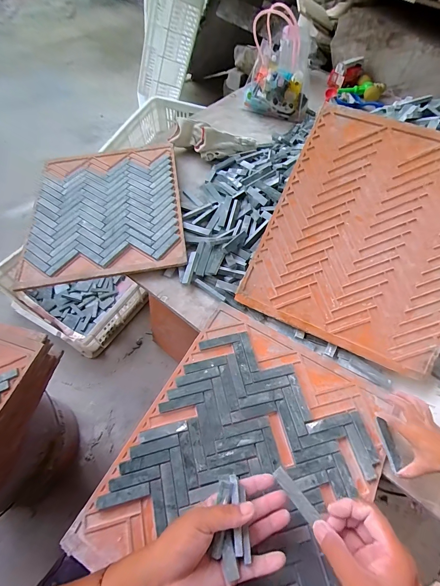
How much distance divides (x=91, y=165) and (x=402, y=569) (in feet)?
2.452

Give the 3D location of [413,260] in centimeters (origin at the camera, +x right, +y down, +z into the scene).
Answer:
(29.0, -4.9, 42.0)

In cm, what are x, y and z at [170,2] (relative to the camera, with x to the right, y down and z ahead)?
(-16.3, -96.4, 93.4)

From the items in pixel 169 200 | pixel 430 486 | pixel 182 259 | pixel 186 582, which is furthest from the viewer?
pixel 169 200

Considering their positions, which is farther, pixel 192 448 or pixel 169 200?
pixel 169 200

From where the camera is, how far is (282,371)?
0.423 m

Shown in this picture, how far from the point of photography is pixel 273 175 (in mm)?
540

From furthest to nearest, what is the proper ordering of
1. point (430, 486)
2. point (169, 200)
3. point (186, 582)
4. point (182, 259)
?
point (169, 200) > point (182, 259) > point (430, 486) > point (186, 582)

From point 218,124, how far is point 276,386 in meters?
0.677

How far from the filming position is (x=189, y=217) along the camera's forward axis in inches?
21.86

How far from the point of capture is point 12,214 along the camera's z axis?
1015 millimetres

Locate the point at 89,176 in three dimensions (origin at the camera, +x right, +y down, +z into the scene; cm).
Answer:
(-26.9, -24.0, 58.0)

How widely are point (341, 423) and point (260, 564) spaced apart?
190 mm

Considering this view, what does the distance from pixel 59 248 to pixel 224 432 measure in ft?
1.367

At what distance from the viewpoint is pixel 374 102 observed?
792mm

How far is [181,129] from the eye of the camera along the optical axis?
2.059ft

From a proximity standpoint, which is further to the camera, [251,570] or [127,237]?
[127,237]

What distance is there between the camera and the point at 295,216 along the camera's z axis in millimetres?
461

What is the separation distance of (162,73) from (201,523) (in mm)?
1387

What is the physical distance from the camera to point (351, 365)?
43.1 cm

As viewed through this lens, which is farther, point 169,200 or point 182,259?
point 169,200

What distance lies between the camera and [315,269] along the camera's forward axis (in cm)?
45.2

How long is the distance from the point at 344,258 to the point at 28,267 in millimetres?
518
